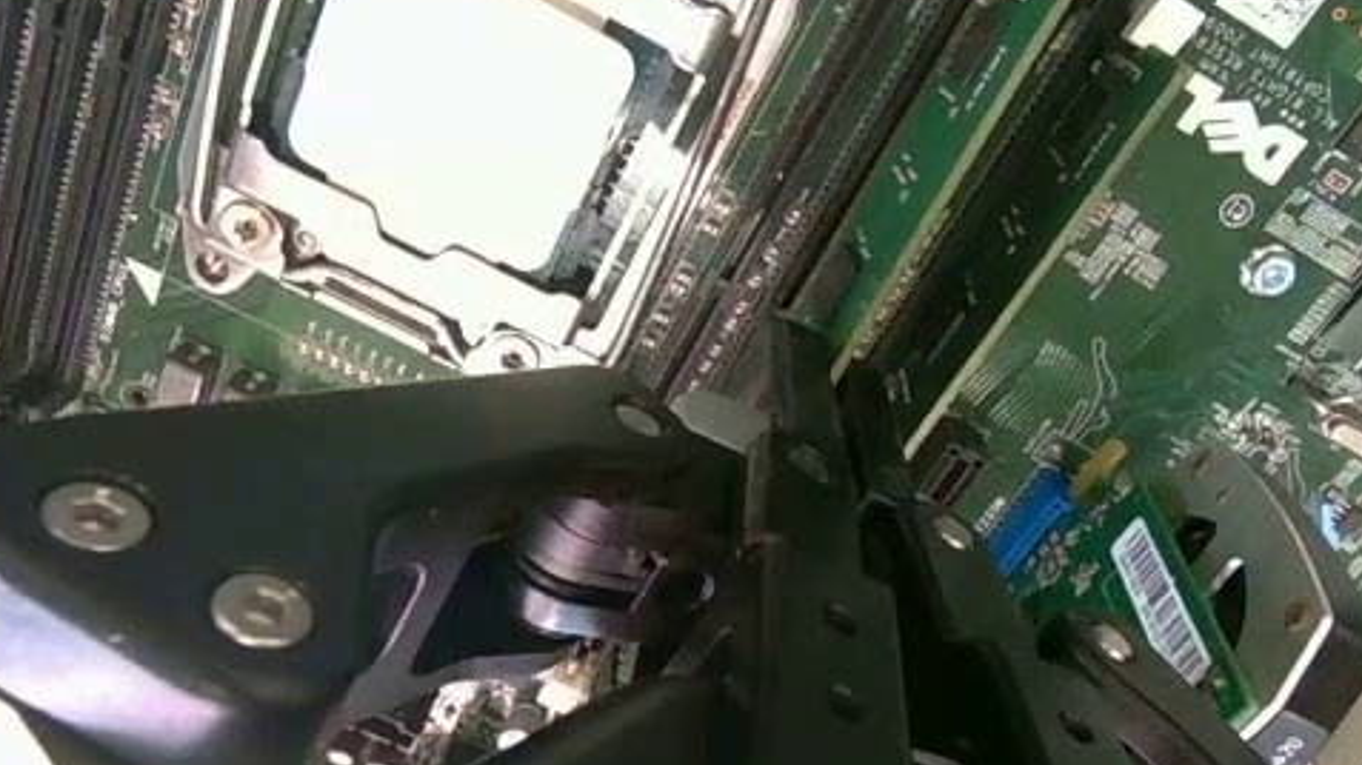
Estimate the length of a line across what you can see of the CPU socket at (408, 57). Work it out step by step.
Real size ≈ 7.8 cm
Endpoints: (218, 14), (735, 133)
Size in pixels = √((735 - 218)² + (133 - 14)²) = 531 px
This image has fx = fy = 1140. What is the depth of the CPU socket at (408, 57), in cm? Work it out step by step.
Distance from the camera = focal length · real size / size in pixels = 1140 · 7.8 / 531 = 16.7 cm
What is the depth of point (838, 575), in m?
0.103
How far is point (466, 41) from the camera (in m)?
0.160
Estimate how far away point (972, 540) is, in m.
0.133
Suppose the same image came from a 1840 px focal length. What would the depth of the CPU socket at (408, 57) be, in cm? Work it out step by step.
Distance from the camera = focal length · real size / size in pixels = 1840 · 7.8 / 531 = 27.0 cm
